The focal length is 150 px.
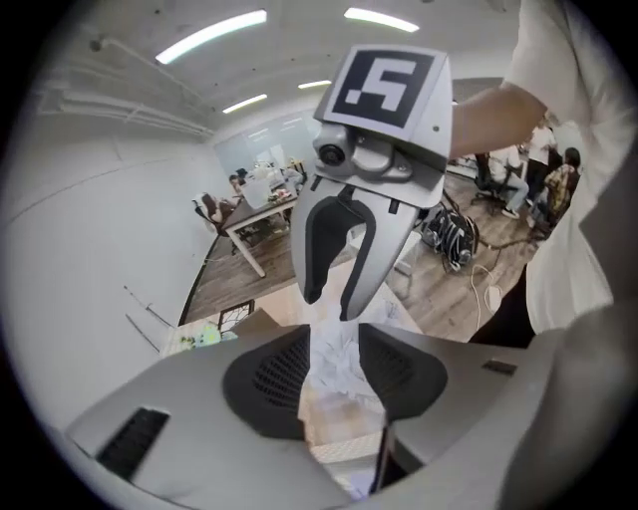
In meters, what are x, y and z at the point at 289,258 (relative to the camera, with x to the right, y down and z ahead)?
(-0.484, 0.069, 1.931)

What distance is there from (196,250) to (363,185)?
299.3 centimetres

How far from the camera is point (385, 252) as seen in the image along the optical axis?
0.361 ft

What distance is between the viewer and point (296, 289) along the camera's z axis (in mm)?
506

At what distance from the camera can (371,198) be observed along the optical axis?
0.112m

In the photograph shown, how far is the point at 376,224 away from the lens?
111mm

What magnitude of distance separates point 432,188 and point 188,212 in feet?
10.834

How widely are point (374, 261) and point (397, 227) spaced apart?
0.032 metres

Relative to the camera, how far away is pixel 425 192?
0.106 meters

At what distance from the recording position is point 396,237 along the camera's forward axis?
109mm

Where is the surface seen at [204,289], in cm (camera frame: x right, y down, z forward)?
(-178.0, 53.0, 183.0)

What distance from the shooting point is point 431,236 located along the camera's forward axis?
4.377ft

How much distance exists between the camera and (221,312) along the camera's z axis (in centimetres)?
47.9

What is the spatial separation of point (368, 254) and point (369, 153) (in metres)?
0.082

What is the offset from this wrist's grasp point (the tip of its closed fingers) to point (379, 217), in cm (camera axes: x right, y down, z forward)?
(3.2, -8.1, 0.1)

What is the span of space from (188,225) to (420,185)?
313.2 centimetres

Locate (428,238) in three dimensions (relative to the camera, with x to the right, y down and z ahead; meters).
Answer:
(1.033, -0.150, 1.378)

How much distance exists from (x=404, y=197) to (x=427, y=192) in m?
0.022

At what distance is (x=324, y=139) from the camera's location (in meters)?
0.108
